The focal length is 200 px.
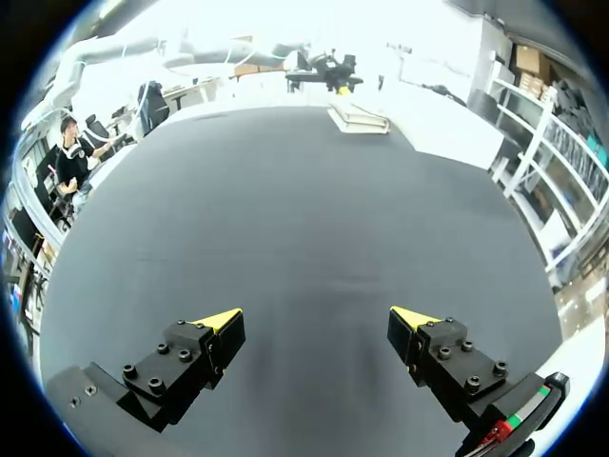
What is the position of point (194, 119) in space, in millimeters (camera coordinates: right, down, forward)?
(-472, -460, 589)

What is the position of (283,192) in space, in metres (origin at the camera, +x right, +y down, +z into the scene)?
(-0.051, -0.070, 0.312)

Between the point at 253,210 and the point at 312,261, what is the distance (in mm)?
120

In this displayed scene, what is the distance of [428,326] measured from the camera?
7.5 centimetres

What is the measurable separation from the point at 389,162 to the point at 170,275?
44.6cm

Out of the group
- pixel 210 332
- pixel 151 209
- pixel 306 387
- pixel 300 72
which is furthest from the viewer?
pixel 300 72

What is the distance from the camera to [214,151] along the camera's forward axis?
0.401 m

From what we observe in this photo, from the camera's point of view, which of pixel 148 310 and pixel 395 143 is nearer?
pixel 148 310

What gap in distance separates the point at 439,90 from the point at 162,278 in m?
3.122

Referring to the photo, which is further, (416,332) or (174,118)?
(174,118)

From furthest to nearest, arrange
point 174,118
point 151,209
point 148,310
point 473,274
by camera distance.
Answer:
1. point 174,118
2. point 151,209
3. point 473,274
4. point 148,310

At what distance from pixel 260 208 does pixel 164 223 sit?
6.70 inches

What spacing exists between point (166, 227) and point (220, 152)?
224 millimetres

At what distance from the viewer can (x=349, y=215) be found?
288mm

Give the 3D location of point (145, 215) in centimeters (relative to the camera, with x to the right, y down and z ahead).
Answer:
(-31.3, -3.9, 27.4)

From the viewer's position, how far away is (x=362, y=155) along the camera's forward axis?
0.402 m

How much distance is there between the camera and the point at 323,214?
287mm

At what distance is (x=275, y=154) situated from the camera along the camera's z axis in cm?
38.6

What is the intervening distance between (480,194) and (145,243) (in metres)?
0.696

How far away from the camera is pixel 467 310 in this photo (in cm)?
19.9

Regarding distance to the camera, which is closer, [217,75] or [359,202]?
[359,202]

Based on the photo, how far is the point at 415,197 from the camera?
326 mm

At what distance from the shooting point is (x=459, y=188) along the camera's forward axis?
367 millimetres
